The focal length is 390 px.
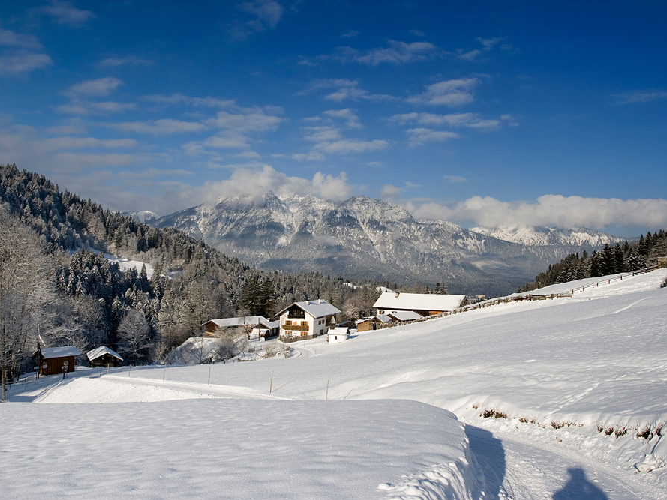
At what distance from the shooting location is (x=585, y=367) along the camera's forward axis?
1589cm

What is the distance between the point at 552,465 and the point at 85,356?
6832cm

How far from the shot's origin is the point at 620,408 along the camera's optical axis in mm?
10690

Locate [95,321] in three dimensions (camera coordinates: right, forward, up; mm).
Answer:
(-41249, 67443, -12390)

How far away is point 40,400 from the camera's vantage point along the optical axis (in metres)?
28.1

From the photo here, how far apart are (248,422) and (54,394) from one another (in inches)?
1082

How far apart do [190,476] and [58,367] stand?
150 feet

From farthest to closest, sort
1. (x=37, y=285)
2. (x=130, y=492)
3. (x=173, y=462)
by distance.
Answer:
(x=37, y=285) → (x=173, y=462) → (x=130, y=492)

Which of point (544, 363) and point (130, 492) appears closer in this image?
point (130, 492)

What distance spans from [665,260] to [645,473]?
51.9 m

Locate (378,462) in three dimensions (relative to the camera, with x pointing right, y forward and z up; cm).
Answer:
(62, 545, -293)

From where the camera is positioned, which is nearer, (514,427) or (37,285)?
(514,427)

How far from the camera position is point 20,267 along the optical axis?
1233 inches

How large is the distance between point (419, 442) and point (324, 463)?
6.28ft

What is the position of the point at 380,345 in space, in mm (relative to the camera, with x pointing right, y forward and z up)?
(5012, 42337, -10218)

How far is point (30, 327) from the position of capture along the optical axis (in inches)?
1339

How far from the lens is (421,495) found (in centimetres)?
432

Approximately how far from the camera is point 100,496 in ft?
14.0

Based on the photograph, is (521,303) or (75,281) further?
(75,281)

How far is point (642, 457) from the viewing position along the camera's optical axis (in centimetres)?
861

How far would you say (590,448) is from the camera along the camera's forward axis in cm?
979

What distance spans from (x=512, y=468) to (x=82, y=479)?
782 centimetres

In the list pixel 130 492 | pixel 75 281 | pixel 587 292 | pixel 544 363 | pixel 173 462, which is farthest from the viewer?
pixel 75 281
